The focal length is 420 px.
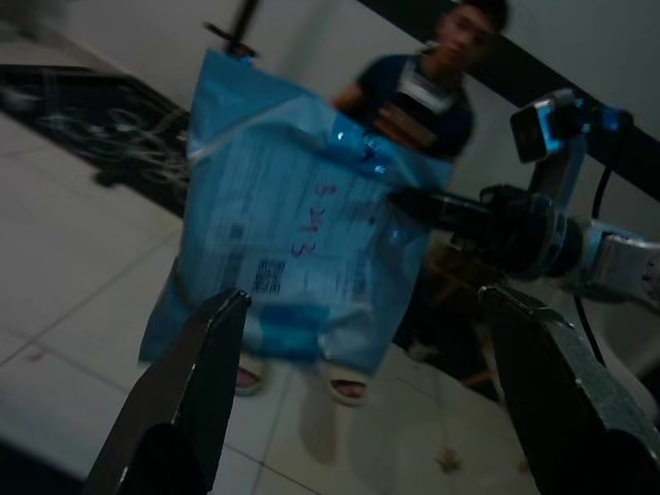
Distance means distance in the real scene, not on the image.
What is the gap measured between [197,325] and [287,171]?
0.565ft

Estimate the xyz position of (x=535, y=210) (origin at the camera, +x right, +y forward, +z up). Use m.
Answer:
(0.132, 0.274, 0.023)

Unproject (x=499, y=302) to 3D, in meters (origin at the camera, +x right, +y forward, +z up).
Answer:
(0.039, 0.098, -0.013)

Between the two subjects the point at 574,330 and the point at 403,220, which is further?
the point at 403,220

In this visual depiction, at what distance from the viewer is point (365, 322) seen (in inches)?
11.39

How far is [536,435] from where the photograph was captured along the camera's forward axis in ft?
0.264

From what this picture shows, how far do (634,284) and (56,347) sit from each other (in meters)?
0.952

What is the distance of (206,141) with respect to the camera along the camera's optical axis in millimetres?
228

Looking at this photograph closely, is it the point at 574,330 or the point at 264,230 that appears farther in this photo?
the point at 264,230

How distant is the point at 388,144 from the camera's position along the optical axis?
0.264 m

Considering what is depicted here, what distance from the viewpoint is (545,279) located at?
29.1cm

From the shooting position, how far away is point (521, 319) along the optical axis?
88 millimetres

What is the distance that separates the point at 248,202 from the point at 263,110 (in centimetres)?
5.2

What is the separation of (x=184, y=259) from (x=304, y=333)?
9.0 centimetres

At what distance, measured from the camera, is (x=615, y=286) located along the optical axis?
0.951 ft

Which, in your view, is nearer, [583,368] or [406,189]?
[583,368]

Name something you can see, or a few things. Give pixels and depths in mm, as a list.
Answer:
- bag [300, 249]: 265 mm

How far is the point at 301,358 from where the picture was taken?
0.900 feet
